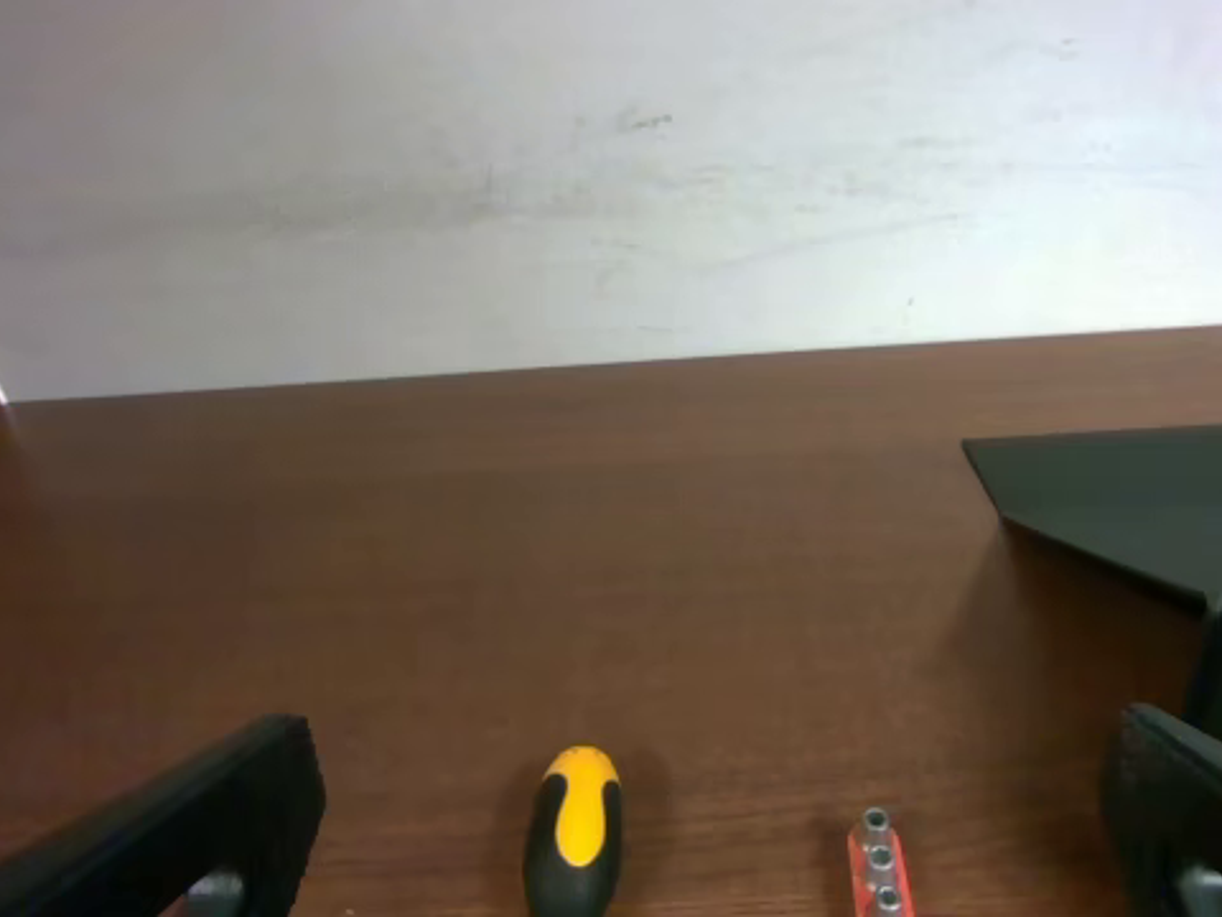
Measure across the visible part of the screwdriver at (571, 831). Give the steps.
Real span: about 2.7 cm
Edges: (530, 831), (619, 831)
Apparent span = 619 - 530 = 89 px
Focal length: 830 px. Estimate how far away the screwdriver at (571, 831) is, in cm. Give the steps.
Distance = focal length * real span / apparent span = 830 * 2.7 / 89 = 25.2 cm
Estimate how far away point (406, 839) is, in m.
0.280
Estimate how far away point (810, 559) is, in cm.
40.4
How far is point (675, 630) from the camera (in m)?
0.365
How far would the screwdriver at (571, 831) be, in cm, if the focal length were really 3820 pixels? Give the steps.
Distance = focal length * real span / apparent span = 3820 * 2.7 / 89 = 115.9 cm
